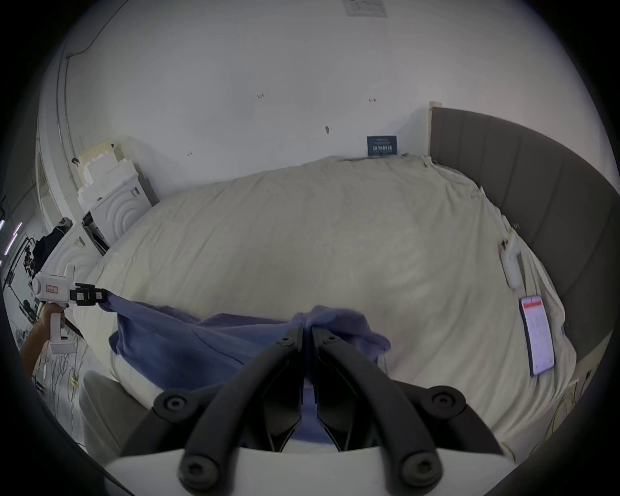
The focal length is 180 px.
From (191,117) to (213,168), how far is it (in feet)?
1.384

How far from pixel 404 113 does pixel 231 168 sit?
114.6 centimetres

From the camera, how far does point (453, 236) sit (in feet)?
1.134

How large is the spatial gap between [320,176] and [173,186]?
4.306ft

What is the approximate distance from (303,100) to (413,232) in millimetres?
916

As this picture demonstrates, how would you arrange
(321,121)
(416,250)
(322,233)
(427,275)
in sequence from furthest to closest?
(321,121)
(322,233)
(416,250)
(427,275)

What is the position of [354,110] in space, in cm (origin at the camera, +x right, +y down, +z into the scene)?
(24.0, -75.6, 80.3)

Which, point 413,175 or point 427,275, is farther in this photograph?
point 413,175

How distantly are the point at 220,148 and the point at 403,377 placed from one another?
4.528 ft

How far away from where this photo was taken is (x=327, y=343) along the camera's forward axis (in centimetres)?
8.0

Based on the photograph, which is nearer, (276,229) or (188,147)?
(276,229)

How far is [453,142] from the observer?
530 millimetres

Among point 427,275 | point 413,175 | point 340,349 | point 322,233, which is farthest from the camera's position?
point 413,175

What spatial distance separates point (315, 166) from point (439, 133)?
0.671m

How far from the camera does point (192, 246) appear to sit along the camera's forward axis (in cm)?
52.0

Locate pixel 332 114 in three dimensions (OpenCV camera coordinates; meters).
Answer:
(0.123, -0.740, 0.836)

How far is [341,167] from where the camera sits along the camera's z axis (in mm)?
803

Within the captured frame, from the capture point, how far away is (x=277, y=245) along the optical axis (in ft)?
1.471

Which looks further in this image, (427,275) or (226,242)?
(226,242)

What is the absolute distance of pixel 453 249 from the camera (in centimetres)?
32.2

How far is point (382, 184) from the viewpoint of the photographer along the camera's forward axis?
1.911 feet

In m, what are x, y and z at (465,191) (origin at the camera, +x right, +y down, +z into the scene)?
(0.515, -0.187, 0.447)

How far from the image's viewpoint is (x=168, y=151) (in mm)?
1010
